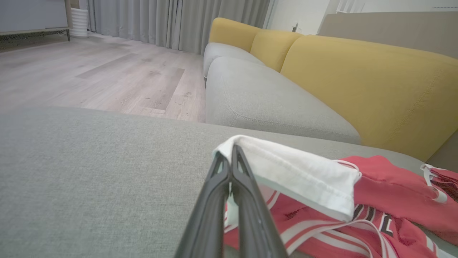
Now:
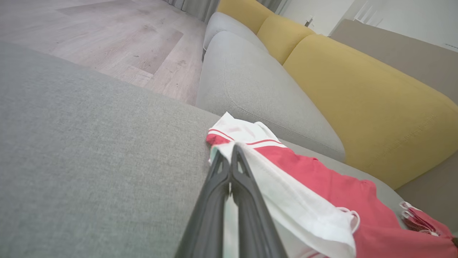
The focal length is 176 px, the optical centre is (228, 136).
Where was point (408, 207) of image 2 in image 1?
[430, 168]
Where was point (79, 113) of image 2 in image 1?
[112, 141]
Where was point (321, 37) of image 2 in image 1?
[309, 37]
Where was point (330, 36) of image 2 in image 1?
[318, 34]
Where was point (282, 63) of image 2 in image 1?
[279, 71]
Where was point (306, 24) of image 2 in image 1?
[293, 30]
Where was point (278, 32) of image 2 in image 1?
[269, 44]
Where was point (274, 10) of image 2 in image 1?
[261, 26]
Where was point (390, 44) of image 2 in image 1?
[377, 24]
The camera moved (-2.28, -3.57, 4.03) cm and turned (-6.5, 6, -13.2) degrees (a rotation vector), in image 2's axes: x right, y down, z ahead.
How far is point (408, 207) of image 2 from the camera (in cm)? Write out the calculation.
Same point in image 1: (430, 168)
Lens distortion: too large to triangulate
Depth by eye: about 35.3 cm
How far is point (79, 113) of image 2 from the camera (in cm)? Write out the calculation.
Same point in image 1: (112, 141)
Lens distortion: too large to triangulate
Depth by eye: about 18.2 cm
